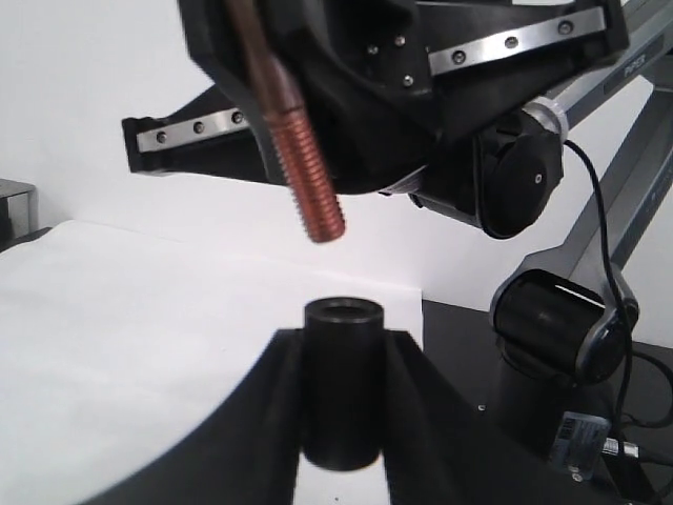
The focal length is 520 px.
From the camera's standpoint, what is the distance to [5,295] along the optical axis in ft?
1.977

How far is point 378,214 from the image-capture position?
74.0 cm

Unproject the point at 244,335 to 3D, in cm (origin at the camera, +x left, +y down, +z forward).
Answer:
(10.5, 12.0, 59.1)

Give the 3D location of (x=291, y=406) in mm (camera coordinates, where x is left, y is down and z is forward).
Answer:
(8, 32, 95)

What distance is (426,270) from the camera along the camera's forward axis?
2.482ft

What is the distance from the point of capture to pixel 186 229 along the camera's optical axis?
2.557ft

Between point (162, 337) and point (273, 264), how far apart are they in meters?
0.234

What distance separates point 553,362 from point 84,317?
48.3 cm

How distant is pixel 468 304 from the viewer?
2.503 feet

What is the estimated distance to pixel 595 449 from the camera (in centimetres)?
45.9

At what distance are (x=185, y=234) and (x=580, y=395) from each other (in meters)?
0.567

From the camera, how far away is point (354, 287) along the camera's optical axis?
0.738m

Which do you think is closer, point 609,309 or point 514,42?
point 514,42

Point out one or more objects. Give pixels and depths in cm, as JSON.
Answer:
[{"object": "black sleeve", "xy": [342, 383], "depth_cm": 10.4}]

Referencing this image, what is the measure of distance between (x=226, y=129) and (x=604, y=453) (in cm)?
48.3

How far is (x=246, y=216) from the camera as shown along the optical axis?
765mm

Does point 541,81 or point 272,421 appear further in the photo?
point 541,81

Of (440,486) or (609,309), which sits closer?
(440,486)
